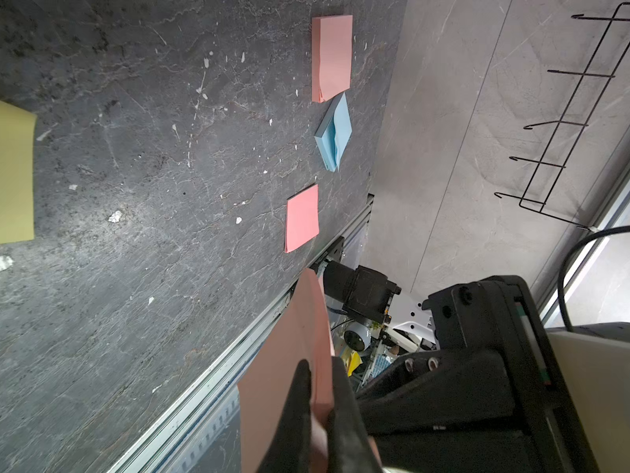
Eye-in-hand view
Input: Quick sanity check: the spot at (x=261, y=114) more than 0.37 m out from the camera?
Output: no
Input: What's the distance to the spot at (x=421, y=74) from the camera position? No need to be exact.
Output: I'd estimate 0.57 m.
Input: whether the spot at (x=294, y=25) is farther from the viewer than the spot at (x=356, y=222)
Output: no
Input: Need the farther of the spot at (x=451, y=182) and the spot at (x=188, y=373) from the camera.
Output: That would be the spot at (x=451, y=182).
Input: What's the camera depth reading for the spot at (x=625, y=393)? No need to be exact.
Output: Around 0.08 m.
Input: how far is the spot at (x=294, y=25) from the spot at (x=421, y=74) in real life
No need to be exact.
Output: roughly 0.45 m
